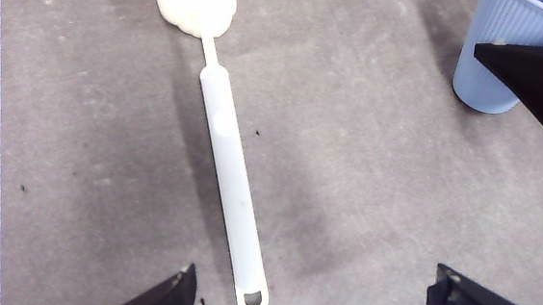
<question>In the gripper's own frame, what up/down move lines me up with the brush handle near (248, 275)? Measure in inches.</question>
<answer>down 2.7 inches</answer>
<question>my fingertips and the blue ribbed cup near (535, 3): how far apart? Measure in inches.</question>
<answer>9.4 inches</answer>
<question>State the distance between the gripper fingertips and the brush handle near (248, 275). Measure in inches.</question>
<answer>5.6 inches</answer>
